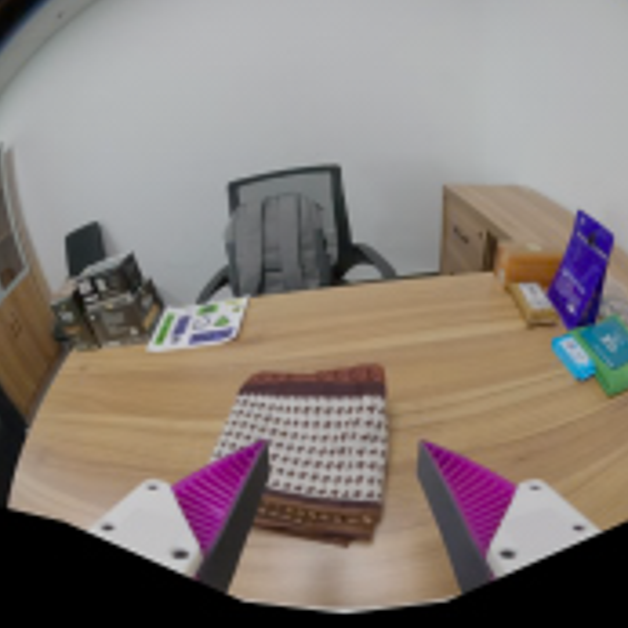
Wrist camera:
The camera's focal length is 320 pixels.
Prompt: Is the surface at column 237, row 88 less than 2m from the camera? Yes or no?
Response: yes

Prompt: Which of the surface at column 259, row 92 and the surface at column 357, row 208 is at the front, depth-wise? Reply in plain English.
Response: The surface at column 259, row 92 is in front.

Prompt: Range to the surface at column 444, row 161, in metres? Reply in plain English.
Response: Estimated at 1.46m.

